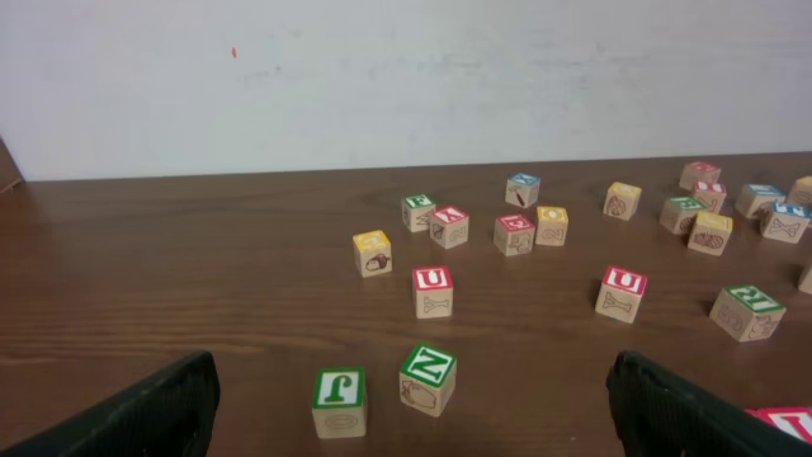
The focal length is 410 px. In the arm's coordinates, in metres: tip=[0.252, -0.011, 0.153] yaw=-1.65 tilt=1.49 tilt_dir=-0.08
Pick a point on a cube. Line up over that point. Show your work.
Cube: at (745, 312)
Where the gripper would land: below the image
Error right in the image ≈ 0.250 m
Error up in the image ≈ 0.167 m
Image right, in the arm's axes = (cos(yaw), sin(yaw)) = (cos(-1.65), sin(-1.65)) = (-0.079, -0.997)
Image up, in the arm's axes = (-sin(yaw), cos(yaw)) = (0.997, -0.079)
Move = error right * image right + error up * image up = 0.250 * (-0.079, -0.997) + 0.167 * (0.997, -0.079) = (0.147, -0.262) m
New position = tip + move = (0.252, -0.011) + (0.147, -0.262) = (0.399, -0.273) m
Length of the move = sqrt(0.147^2 + (-0.262)^2) = 0.300 m
Lined up to begin with (within 0.02 m)? 0.300 >= 0.02, so no
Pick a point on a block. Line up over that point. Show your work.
Block: at (426, 385)
Where the gripper would land: below the image
Error right in the image ≈ 0.010 m
Error up in the image ≈ 0.104 m
Image right, in the arm's axes = (cos(yaw), sin(yaw)) = (cos(-1.65), sin(-1.65)) = (-0.079, -0.997)
Image up, in the arm's axes = (-sin(yaw), cos(yaw)) = (0.997, -0.079)
Move = error right * image right + error up * image up = 0.010 * (-0.079, -0.997) + 0.104 * (0.997, -0.079) = (0.103, -0.018) m
New position = tip + move = (0.252, -0.011) + (0.103, -0.018) = (0.355, -0.029) m
Length of the move = sqrt(0.103^2 + (-0.018)^2) = 0.105 m
Lined up to begin with (within 0.02 m)? 0.105 >= 0.02, so no
